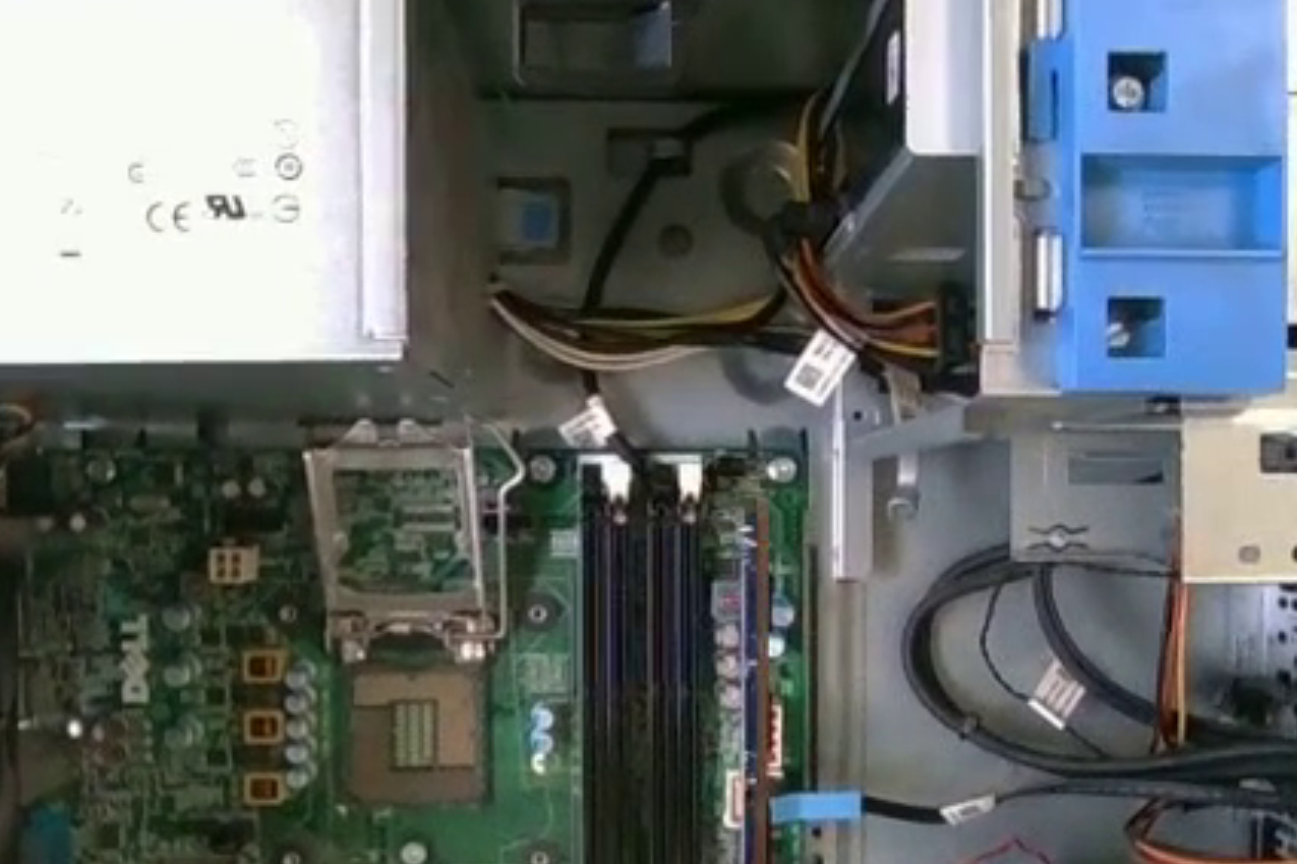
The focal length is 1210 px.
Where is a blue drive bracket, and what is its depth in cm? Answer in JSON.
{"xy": [1155, 99], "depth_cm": 21.4}
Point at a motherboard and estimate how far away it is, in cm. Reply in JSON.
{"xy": [416, 718], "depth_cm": 36.2}
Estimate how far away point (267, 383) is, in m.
0.262
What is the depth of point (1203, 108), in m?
0.211
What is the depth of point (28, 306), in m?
0.217
